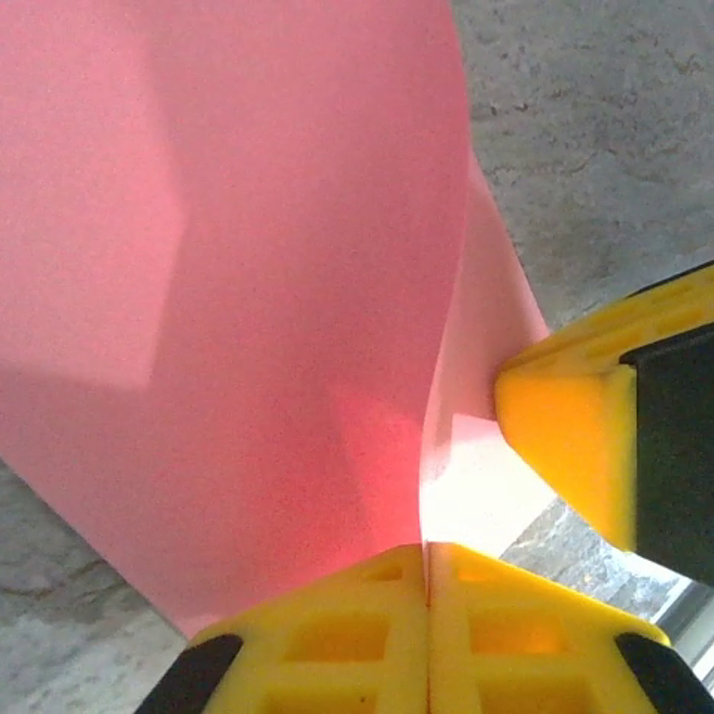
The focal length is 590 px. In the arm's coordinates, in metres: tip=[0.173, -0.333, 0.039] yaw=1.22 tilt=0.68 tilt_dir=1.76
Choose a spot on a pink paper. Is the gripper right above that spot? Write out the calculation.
Pink paper: pixel (200, 207)
Spot straight below the gripper: (356, 527)
Gap right in the image ≈ -0.027 m
Gap up in the image ≈ 0.058 m
Image right, in the arm's axes = (cos(yaw), sin(yaw)) = (cos(1.22), sin(1.22)) = (0.344, 0.939)
Image up, in the arm's axes = (-sin(yaw), cos(yaw)) = (-0.939, 0.344)
Move = gap right × image right + gap up × image up = -0.027 × (0.344, 0.939) + 0.058 × (-0.939, 0.344) = (-0.064, -0.005) m
Target = tip + move = (0.173, -0.333) + (-0.064, -0.005) = (0.109, -0.338) m
Distance to move = √((-0.064)² + (-0.005)²) = 0.064 m
Lined up (within 0.02 m)? 0.064 ≥ 0.02, so no
